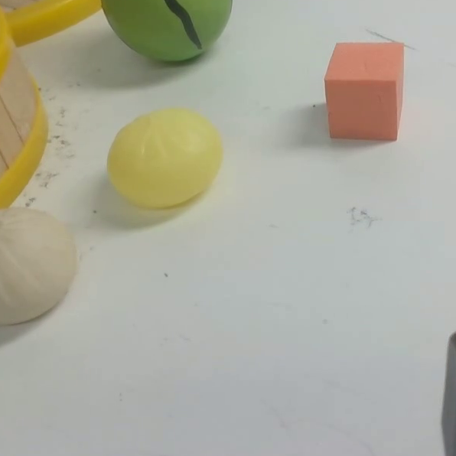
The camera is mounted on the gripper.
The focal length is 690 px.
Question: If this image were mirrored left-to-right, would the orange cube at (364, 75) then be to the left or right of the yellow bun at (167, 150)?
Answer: left

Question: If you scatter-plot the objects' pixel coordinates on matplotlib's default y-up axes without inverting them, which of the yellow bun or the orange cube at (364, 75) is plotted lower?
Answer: the orange cube

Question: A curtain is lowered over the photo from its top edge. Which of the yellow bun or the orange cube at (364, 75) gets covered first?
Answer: the orange cube

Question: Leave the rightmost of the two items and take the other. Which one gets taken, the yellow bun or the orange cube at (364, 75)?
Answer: the yellow bun

